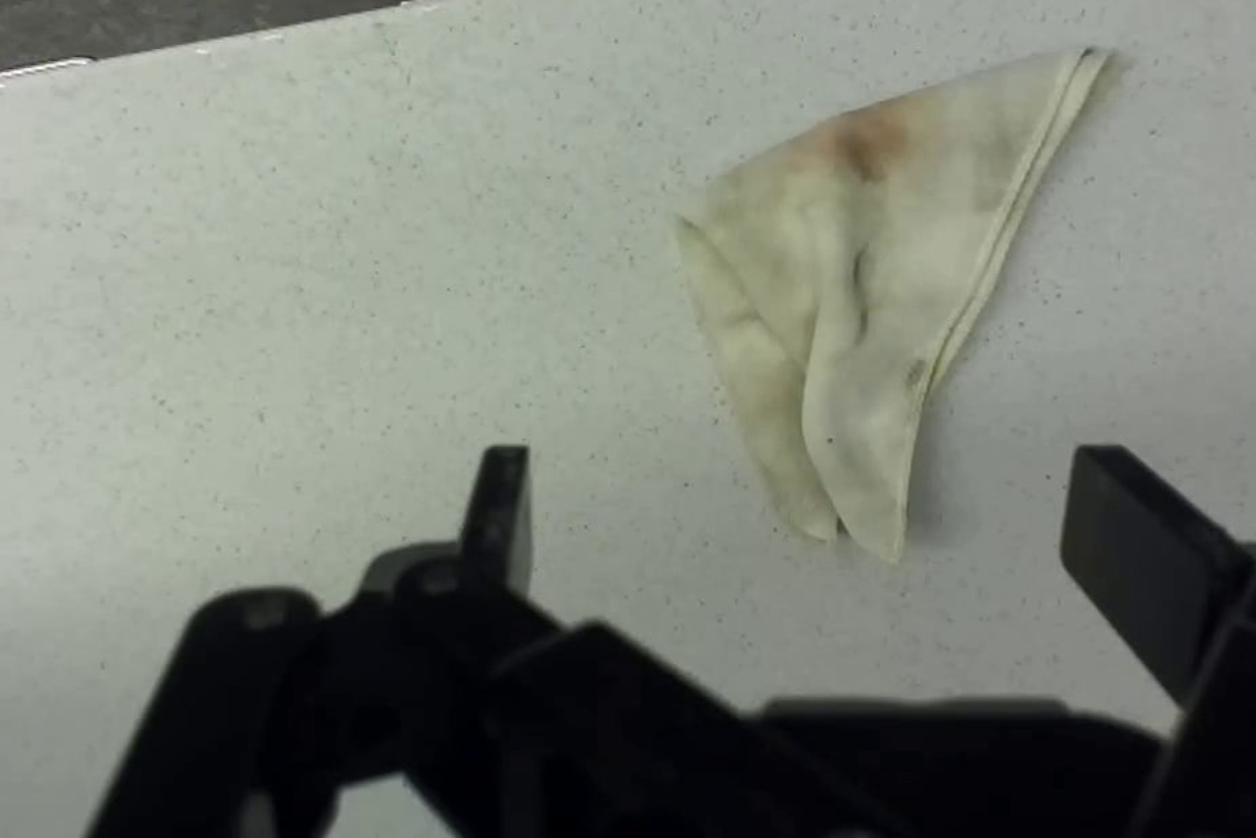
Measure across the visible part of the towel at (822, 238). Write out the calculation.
Actual span ≈ 14.5 cm
Endpoints: (706, 190), (982, 304)
Apparent span = √((982 − 706)² + (304 − 190)²) = 299 px
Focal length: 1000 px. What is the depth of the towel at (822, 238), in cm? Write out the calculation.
Distance = focal length × actual span ÷ apparent span = 1000 × 14.5 ÷ 299 = 48.5 cm
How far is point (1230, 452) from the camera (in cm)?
49.6
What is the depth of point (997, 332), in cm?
48.4
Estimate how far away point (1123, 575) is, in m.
0.142
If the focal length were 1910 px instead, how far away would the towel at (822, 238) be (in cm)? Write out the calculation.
Distance = focal length × actual span ÷ apparent span = 1910 × 14.5 ÷ 299 = 92.6 cm
